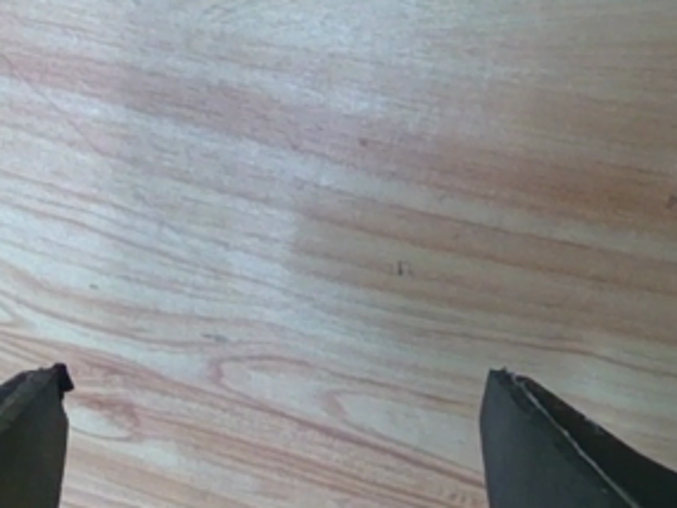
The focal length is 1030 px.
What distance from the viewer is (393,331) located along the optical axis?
7.41 inches

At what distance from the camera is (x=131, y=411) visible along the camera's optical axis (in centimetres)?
21.2

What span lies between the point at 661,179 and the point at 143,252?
0.320 ft

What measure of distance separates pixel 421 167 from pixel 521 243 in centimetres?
2.1

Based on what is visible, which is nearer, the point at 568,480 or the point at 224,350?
the point at 568,480

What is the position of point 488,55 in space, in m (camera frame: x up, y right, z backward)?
(0.033, 0.024, -0.171)

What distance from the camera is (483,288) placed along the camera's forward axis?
18.1cm

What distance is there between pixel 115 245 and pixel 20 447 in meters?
0.084

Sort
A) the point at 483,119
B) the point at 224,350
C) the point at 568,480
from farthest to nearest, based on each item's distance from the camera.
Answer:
1. the point at 224,350
2. the point at 483,119
3. the point at 568,480

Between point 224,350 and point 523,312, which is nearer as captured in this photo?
point 523,312

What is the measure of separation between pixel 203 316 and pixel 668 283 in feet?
0.283

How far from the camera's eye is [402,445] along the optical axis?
0.634ft

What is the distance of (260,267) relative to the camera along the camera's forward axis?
19.4 cm

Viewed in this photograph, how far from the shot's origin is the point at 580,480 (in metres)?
0.101

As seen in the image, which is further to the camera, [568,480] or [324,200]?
[324,200]

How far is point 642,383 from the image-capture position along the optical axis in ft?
0.577

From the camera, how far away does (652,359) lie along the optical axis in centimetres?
17.4

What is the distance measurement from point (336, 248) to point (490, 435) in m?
0.057

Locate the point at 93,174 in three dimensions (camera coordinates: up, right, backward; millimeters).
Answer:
(16, -49, -201)

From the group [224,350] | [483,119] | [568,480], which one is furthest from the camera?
[224,350]

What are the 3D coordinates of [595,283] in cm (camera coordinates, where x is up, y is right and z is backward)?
(-0.5, 4.3, -17.4)

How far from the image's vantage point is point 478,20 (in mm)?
170

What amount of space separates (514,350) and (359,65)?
5.7 cm
